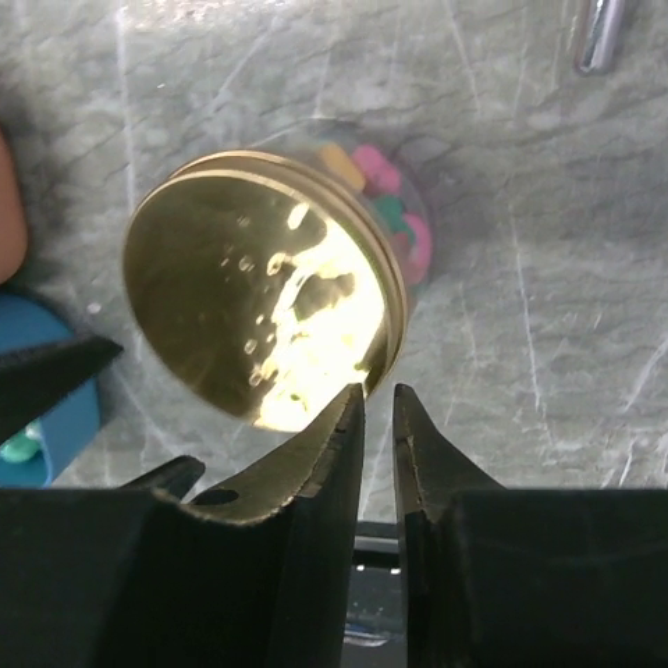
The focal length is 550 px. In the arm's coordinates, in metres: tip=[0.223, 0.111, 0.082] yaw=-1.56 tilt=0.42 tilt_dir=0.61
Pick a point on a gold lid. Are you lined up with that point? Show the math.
Gold lid: at (266, 285)
Going straight down, the gripper lands at: (432, 284)
Offset right in the picture ≈ -0.031 m
Offset up in the picture ≈ 0.028 m
Picture right, in the arm's axes = (cos(yaw), sin(yaw)) = (cos(-1.56), sin(-1.56)) = (0.011, -1.000)
Picture up, in the arm's axes = (-sin(yaw), cos(yaw)) = (1.000, 0.011)
Move = offset right * picture right + offset up * picture up = -0.031 * (0.011, -1.000) + 0.028 * (1.000, 0.011) = (0.028, 0.031) m
New position = tip + move = (0.223, 0.111) + (0.028, 0.031) = (0.251, 0.142) m
Distance to move = sqrt(0.028^2 + 0.031^2) = 0.042 m
Lined up (within 0.02 m)? 0.042 >= 0.02, so no
